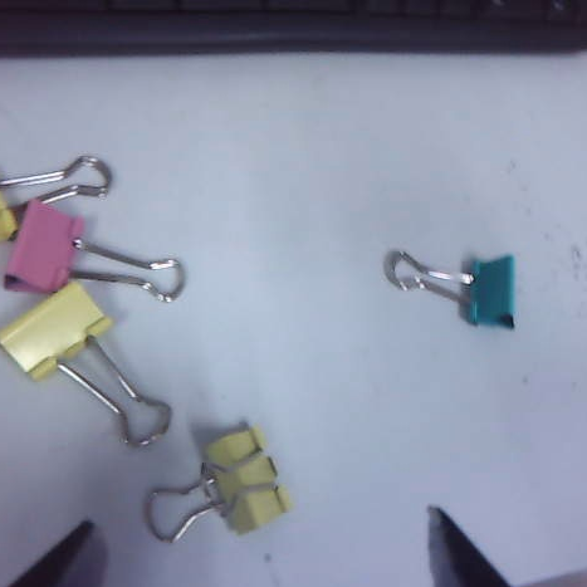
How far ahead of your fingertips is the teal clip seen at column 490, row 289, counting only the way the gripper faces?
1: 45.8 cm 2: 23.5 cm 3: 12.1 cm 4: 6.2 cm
3
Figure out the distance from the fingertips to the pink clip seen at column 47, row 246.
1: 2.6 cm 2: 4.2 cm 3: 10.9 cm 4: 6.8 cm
3
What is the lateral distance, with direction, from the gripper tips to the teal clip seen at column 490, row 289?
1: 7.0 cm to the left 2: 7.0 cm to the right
2
